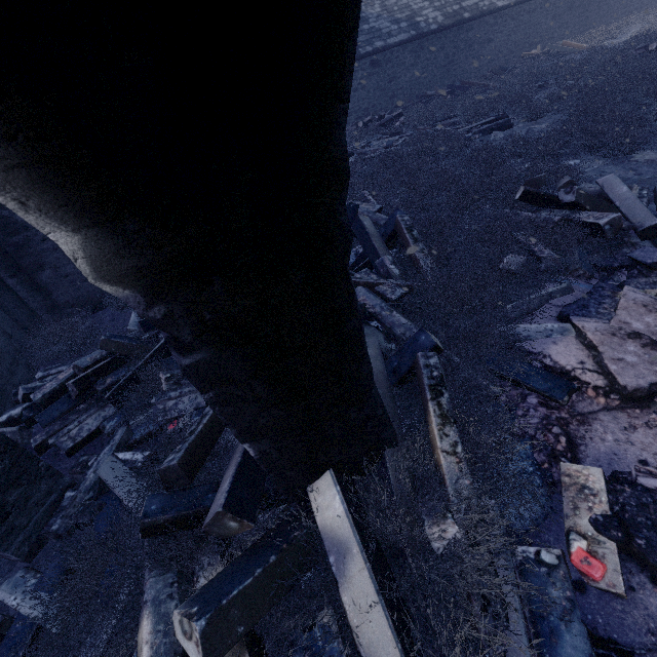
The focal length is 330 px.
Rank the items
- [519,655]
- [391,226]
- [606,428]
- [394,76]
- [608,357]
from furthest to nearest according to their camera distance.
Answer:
[394,76] > [391,226] > [608,357] > [606,428] > [519,655]

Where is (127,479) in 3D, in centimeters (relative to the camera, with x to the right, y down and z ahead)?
(-177, 134, 290)

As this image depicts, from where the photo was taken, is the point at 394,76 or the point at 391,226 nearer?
the point at 391,226

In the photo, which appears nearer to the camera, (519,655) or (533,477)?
(519,655)

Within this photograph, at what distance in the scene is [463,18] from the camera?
51.2 ft

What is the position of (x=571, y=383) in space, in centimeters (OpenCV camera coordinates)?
(188, 42, 254)

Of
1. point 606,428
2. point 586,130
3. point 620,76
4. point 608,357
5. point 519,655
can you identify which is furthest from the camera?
point 620,76

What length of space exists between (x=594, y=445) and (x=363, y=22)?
19.3m

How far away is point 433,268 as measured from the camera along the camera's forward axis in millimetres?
3660

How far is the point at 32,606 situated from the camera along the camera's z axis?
228cm

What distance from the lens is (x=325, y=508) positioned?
196cm

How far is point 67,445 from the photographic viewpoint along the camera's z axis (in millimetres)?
3604

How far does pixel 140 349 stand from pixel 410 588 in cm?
385

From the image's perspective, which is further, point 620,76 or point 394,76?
point 394,76

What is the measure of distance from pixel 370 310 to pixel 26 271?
659cm

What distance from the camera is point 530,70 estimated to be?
13484mm

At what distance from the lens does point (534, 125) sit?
853 cm

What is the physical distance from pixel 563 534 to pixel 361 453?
121cm

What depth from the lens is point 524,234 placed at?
397cm

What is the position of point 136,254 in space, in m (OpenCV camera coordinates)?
(-0.58, -0.22, 0.98)

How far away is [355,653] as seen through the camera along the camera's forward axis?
166cm

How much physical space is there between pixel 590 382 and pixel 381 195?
5.40m

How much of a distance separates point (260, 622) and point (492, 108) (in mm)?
13599
